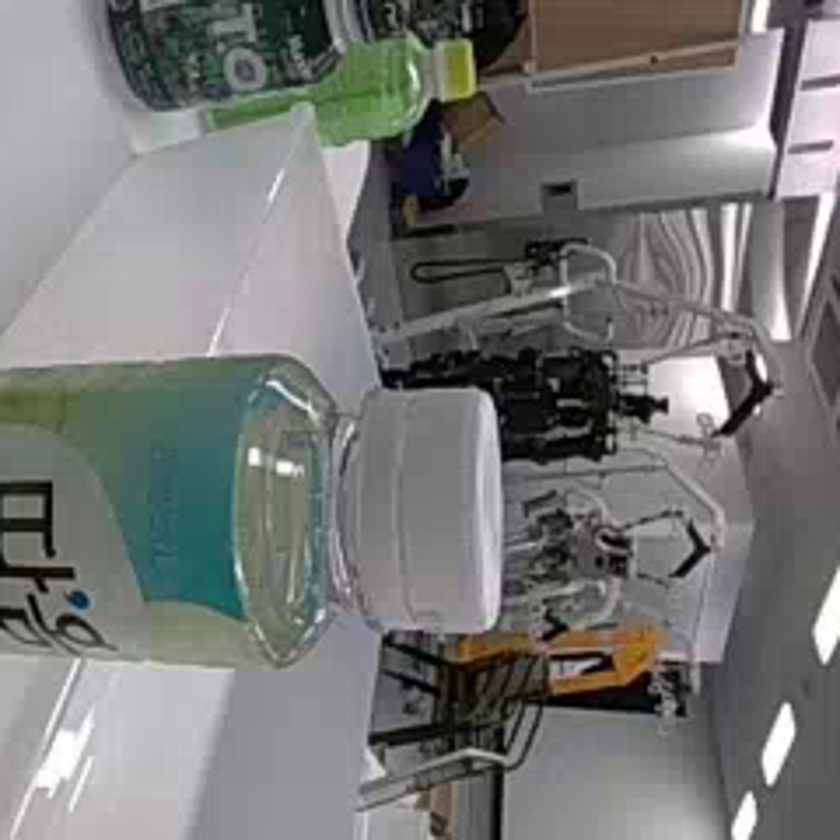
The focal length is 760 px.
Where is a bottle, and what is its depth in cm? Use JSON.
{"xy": [117, 512], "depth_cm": 11.7}
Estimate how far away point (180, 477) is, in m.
0.115
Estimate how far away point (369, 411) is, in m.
0.126
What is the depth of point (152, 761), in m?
0.364
